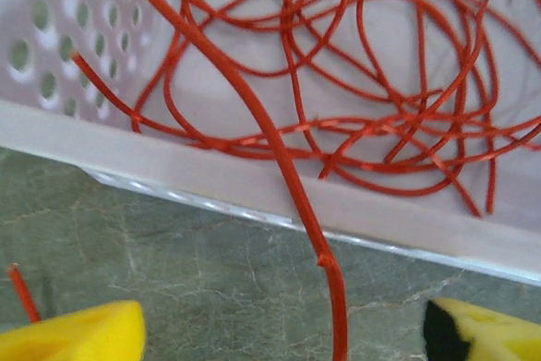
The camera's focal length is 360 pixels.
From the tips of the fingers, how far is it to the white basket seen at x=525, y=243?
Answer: Something like 63 mm.
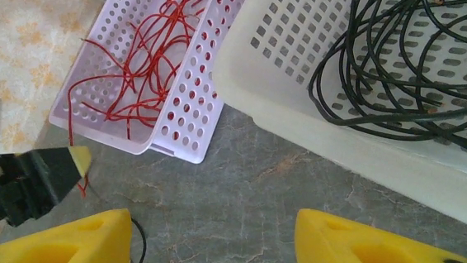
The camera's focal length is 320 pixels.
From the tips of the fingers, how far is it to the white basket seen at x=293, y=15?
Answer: Something like 206 mm.
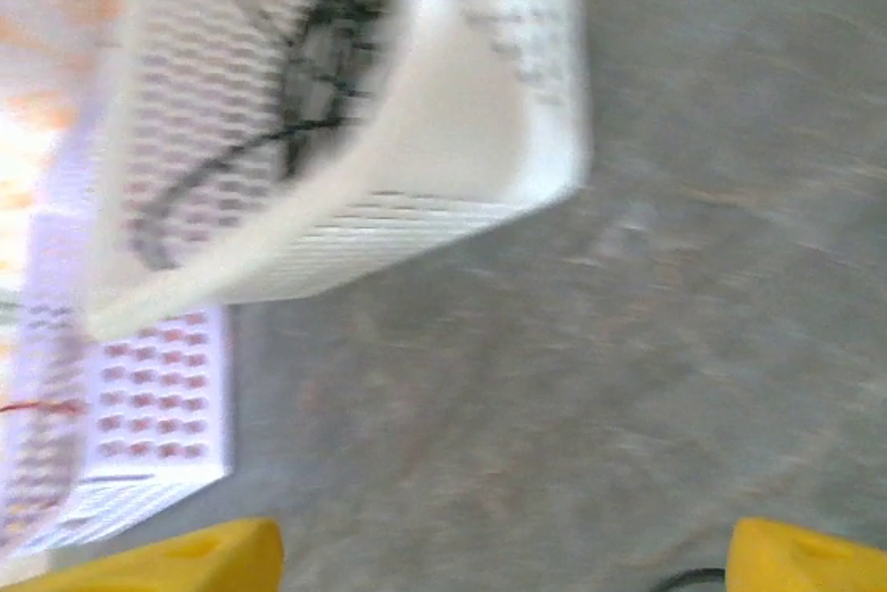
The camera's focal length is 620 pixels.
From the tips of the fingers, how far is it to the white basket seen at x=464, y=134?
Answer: Something like 102 mm.
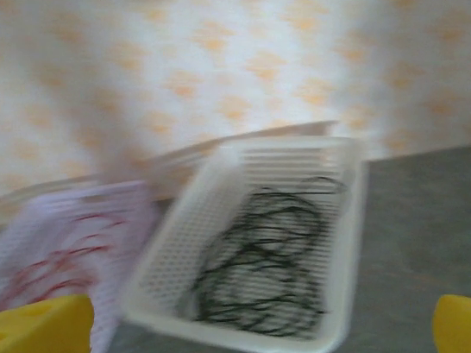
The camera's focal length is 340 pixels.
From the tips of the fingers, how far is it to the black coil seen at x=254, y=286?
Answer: Something like 406 mm.
